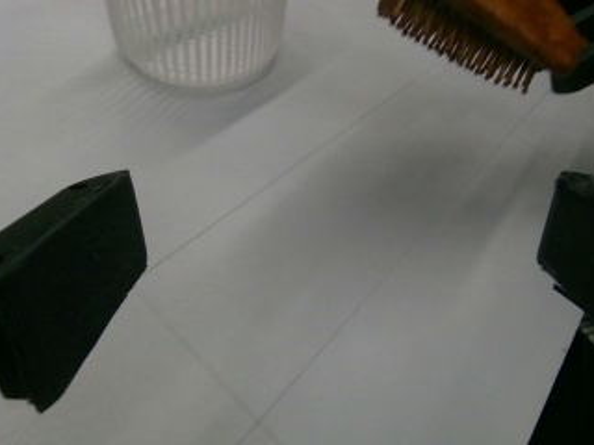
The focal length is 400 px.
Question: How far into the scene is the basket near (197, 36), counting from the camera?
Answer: 10.0 in

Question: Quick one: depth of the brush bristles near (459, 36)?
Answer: 7.2 in

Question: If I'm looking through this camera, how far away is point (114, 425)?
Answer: 6.9 in

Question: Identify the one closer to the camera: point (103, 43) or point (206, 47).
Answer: point (206, 47)

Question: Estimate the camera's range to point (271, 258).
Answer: 9.1 in

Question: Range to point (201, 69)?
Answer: 10.9 in

